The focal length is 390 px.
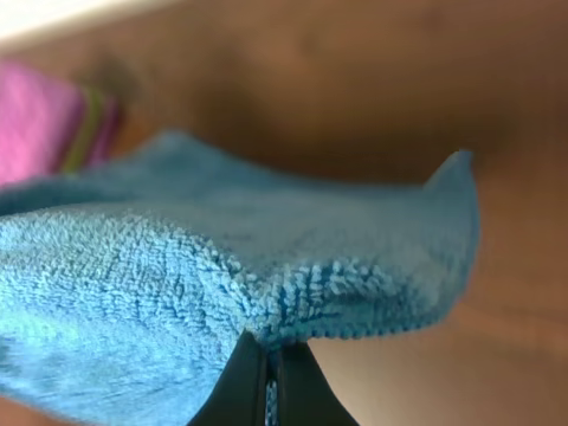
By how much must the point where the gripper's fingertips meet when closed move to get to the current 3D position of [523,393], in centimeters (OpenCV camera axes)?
(15.1, 7.6, 14.5)

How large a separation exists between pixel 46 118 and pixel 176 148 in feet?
0.486

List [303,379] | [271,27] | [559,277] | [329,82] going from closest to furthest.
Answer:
[303,379], [559,277], [329,82], [271,27]

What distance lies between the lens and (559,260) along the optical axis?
24.4 cm

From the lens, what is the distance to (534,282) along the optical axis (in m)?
0.248

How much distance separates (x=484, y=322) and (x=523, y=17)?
0.217m

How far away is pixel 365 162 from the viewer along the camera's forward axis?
312 mm

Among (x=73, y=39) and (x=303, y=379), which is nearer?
(x=303, y=379)

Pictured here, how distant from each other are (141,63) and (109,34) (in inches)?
3.60

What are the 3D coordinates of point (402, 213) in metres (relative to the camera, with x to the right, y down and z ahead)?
(0.087, 0.000, 0.285)

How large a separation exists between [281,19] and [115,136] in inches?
9.37

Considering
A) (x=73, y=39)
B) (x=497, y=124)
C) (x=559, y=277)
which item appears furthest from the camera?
(x=73, y=39)

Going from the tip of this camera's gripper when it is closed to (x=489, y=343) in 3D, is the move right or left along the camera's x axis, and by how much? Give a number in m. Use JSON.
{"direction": "right", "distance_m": 0.137}

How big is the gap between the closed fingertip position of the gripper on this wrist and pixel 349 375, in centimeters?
21.7

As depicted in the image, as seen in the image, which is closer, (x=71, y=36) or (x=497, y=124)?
(x=497, y=124)

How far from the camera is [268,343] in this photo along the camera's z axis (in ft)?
0.269

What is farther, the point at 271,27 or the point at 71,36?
the point at 71,36

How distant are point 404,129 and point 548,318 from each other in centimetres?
15.9

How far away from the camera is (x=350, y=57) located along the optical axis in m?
0.335

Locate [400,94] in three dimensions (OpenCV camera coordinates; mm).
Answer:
(92, -95, 309)

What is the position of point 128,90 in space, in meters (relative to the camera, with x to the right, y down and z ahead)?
(-0.191, -0.151, 0.461)

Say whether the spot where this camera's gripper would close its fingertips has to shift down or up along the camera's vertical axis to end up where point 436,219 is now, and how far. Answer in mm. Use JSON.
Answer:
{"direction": "up", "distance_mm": 30}

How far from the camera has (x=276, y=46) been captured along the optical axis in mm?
373

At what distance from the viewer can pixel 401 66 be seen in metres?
0.312

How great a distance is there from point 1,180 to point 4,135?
0.051m

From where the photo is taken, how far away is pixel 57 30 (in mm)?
566

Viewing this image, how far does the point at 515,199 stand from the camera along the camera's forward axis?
0.261 m
